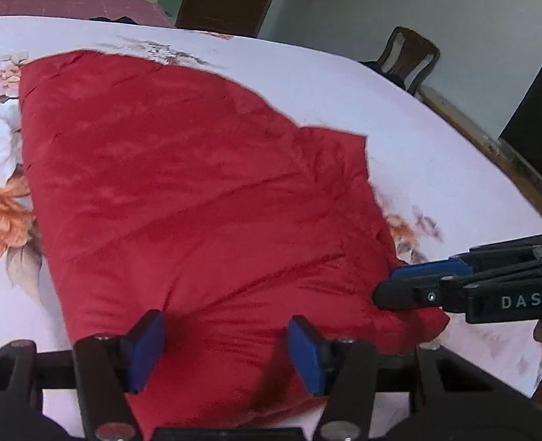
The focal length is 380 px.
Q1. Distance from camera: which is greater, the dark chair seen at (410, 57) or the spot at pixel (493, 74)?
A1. The dark chair seen at (410, 57)

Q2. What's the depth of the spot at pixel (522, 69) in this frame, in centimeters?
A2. 157.6 cm

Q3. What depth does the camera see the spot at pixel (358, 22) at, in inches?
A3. 93.9 in

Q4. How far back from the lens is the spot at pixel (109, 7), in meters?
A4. 1.450 m

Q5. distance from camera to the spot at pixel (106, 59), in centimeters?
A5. 26.9 cm

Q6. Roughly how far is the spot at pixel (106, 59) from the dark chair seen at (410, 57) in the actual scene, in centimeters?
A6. 224.4 cm

